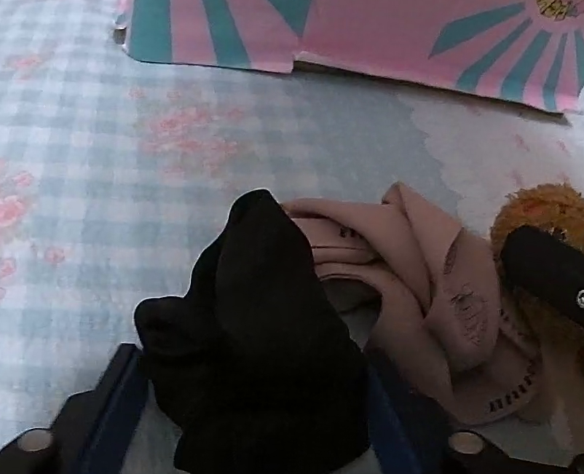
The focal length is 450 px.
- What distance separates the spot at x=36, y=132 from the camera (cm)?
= 15.7
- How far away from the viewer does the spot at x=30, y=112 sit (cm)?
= 16.3
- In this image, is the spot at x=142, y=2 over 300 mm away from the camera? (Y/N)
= N
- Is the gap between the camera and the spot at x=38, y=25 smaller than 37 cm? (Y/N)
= Y
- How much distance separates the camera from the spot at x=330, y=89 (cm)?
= 22.7
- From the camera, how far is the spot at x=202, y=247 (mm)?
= 148
